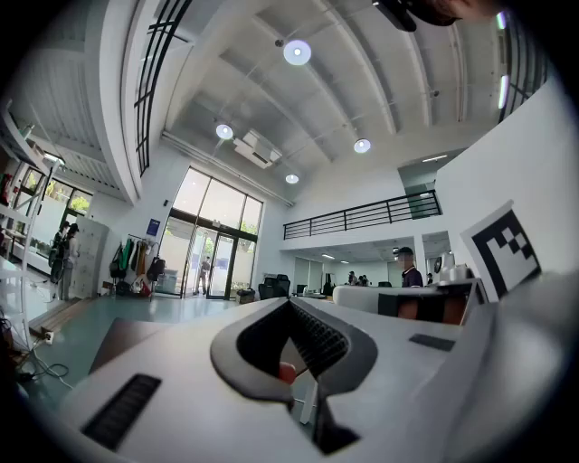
Is the spot at (336,160) nearer than 1000 cm to the camera or not? Answer: yes
Can you tell me which is farther away, the spot at (374,195) or the spot at (310,214)? Answer: spot at (310,214)
Give the 3D distance separating the spot at (332,127) and the spot at (310,214). (Unit: cm) Roughly is fine. Answer: 357
Estimate depth: the spot at (332,127). (Unit: cm) Roughly is fine. Answer: 414
Which one is closer up, the spot at (191,180) or the spot at (323,190)? Answer: spot at (191,180)
What is the Euclidean distance between the spot at (378,184) and the spot at (336,160) (cm)? Roughly is fine. Answer: 230
